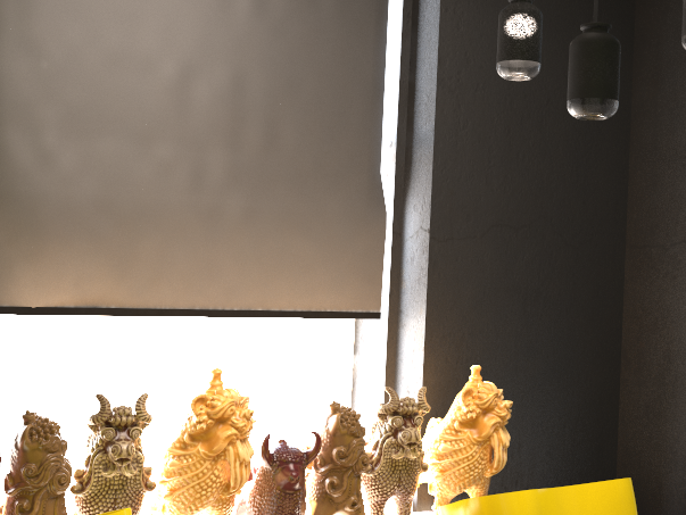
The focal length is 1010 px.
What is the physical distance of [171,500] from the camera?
3311 millimetres

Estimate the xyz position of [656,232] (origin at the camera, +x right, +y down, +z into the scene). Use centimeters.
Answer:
(142, -12, 462)

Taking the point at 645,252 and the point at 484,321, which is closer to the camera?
the point at 484,321

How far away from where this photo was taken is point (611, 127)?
4.71 meters

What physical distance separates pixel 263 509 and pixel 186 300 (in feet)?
3.00

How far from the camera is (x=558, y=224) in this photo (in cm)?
457

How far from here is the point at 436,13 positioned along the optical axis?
13.9 ft

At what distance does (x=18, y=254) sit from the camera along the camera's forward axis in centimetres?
360

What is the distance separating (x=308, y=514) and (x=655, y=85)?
2469mm

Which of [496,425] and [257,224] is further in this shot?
[257,224]

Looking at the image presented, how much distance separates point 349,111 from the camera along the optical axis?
4279 mm

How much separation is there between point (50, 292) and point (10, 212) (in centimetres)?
33

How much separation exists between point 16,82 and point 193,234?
34.9 inches

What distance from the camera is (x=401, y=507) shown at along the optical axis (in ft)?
12.5

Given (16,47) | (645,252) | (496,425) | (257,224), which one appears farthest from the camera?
(645,252)

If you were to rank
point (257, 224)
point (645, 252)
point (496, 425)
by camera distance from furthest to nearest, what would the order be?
point (645, 252) → point (257, 224) → point (496, 425)

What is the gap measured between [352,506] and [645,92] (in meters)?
2.41

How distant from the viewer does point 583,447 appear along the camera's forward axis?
469 cm

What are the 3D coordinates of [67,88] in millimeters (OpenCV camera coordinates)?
(-1021, -628, 3670)

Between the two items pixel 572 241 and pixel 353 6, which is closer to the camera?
pixel 353 6

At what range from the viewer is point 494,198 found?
4393 millimetres

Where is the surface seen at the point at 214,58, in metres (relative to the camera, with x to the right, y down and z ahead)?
(-0.51, -0.79, 3.97)

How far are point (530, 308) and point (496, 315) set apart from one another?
0.62 feet
